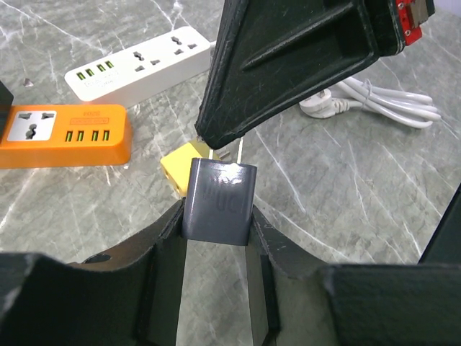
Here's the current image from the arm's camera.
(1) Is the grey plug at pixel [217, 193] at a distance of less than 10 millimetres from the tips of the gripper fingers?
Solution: no
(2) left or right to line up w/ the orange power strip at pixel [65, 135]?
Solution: left
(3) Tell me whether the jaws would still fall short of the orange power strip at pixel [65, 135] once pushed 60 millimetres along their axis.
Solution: yes
